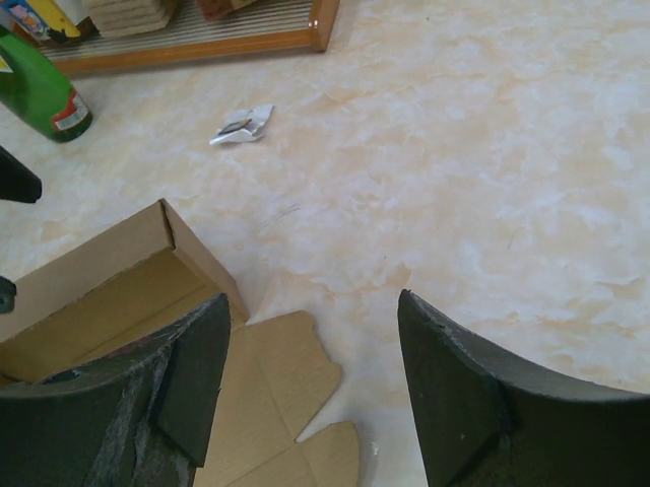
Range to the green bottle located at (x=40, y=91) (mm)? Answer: roughly 422 millimetres
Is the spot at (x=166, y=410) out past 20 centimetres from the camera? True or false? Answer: false
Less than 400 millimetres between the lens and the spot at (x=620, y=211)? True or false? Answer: true
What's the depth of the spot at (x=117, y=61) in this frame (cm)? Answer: roughly 50.2 centimetres
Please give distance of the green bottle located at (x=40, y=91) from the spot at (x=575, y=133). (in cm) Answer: roughly 52.2 centimetres
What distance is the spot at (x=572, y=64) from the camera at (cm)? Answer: roughly 35.0 centimetres
